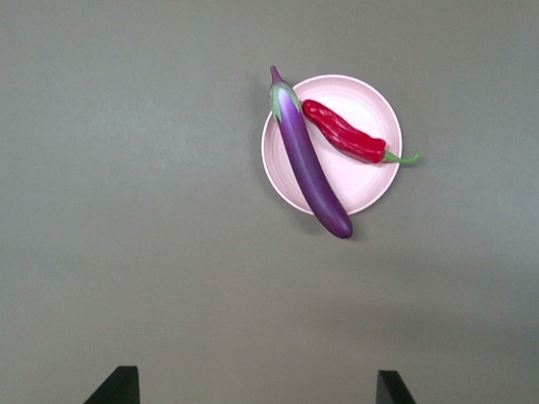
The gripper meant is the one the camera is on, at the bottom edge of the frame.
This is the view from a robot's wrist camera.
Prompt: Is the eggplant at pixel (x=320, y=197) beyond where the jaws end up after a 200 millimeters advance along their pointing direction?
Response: yes

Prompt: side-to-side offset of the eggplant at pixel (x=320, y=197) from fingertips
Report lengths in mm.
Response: right by 59

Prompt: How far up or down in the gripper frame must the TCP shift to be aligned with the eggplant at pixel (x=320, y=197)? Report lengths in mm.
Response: up by 87

